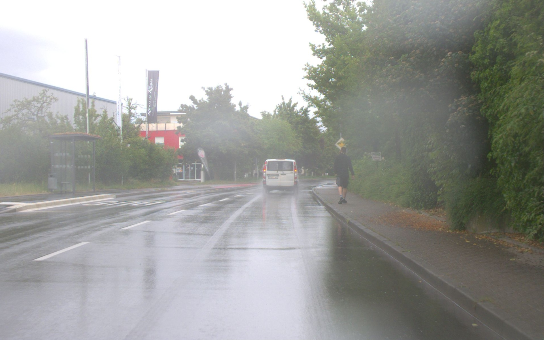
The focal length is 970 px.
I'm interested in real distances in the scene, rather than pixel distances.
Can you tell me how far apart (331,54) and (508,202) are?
1131 inches

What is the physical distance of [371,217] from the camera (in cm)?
2287

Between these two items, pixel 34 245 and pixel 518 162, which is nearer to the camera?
pixel 518 162

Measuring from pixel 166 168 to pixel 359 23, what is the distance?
77.2ft

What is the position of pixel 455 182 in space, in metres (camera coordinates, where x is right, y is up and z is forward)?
(3.79, -0.33, 19.84)

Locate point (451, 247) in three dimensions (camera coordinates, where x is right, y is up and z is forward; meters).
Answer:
(2.78, -1.24, 14.85)

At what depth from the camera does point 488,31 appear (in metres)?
16.1

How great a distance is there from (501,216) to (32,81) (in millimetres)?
39464

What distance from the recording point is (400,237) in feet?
55.8

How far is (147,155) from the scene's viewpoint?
5750 cm

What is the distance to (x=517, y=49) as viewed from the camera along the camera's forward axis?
12626 millimetres

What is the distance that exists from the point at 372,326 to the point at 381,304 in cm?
118

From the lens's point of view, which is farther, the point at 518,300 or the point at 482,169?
the point at 482,169

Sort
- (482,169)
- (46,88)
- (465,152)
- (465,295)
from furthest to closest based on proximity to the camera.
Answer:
(46,88) → (482,169) → (465,152) → (465,295)

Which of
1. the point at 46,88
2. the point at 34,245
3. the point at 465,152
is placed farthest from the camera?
the point at 46,88

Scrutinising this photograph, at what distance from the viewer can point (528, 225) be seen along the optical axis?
14216 mm

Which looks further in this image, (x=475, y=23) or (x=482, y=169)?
(x=482, y=169)

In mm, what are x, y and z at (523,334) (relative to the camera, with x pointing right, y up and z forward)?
(2030, -1334, 7775)

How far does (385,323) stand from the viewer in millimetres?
8991

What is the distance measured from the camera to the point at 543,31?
1142 centimetres

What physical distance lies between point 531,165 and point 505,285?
8.76 ft

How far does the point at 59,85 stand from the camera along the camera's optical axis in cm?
5562

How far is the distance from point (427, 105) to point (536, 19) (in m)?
4.93
